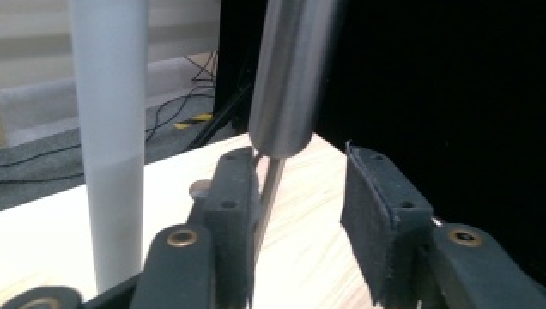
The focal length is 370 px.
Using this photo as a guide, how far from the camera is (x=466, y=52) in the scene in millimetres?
1009

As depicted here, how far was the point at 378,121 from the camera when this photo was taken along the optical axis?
1.263 meters

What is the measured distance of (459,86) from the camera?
1055 millimetres

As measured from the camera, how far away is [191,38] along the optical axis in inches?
66.86

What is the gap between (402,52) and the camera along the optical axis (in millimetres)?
1126

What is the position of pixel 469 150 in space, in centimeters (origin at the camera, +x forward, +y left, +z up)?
(110.0, -57.5, 1.3)

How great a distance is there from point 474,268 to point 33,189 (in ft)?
4.762

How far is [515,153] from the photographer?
3.352 feet

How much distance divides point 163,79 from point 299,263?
1652 mm

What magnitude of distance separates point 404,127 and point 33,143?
136.0 cm

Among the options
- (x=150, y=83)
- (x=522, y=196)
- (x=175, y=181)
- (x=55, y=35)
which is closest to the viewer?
(x=175, y=181)

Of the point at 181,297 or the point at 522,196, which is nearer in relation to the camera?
the point at 181,297

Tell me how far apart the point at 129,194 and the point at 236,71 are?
1457 millimetres

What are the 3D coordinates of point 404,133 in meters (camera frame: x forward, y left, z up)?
(1.216, -0.425, 0.070)

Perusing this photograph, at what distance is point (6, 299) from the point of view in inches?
12.76

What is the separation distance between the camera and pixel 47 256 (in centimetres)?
36.5

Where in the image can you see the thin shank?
(268, 198)

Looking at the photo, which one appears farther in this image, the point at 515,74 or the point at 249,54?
the point at 249,54
